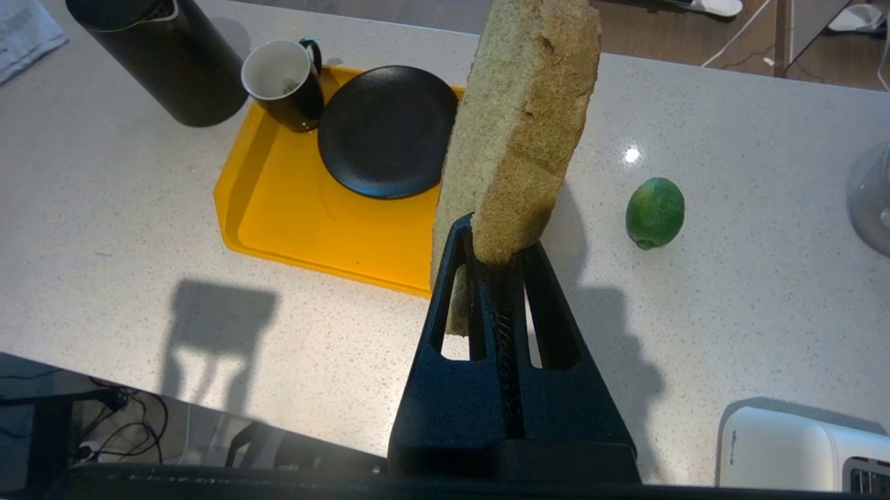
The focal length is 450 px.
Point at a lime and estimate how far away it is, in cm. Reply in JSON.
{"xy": [655, 212], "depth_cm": 51.4}
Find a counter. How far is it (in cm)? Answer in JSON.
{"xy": [103, 208], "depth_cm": 63.3}
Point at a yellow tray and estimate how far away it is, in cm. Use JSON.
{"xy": [292, 223], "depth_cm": 60.3}
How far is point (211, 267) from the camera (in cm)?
59.4
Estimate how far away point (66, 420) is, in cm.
133.4
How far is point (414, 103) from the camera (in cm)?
62.4
